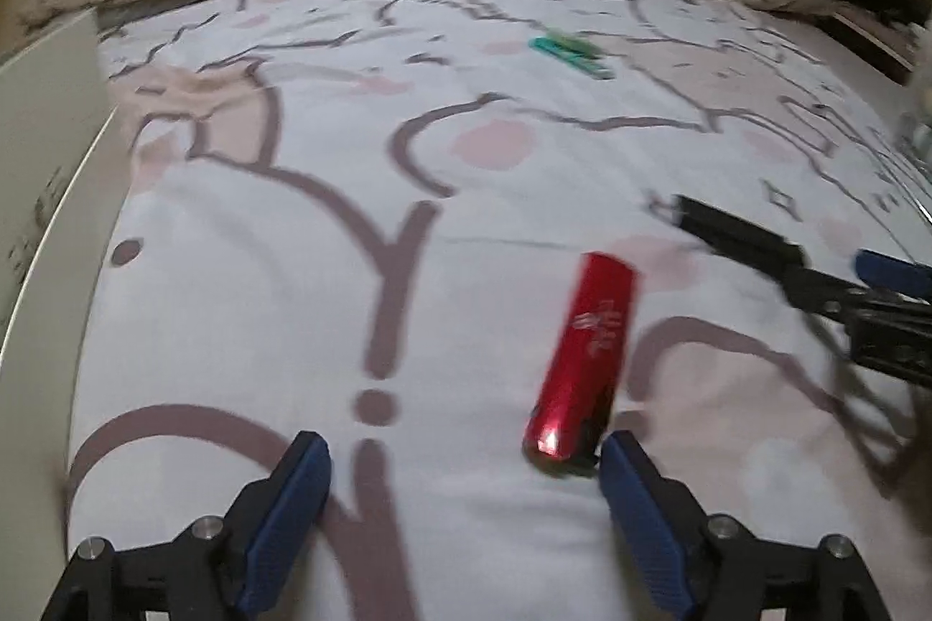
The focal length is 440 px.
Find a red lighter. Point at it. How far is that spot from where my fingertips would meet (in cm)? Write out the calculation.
Where the fingertips would meet: at (459, 438), depth ≈ 13.1 cm
Red lighter: at (585, 359), depth ≈ 12.8 cm
Ahead = object depth - fingertip depth = 12.8 - 13.1 = -0.3 cm
Right of the fingertips ≈ 3.8 cm
Down from the fingertips ≈ -2.4 cm
Distance = √(ahead² + right² + down²) = √((-0.3)² + 3.8² + (-2.4)²) = 4.5 cm
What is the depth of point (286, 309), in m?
0.150
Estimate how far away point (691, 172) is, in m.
0.215
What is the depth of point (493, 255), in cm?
16.7
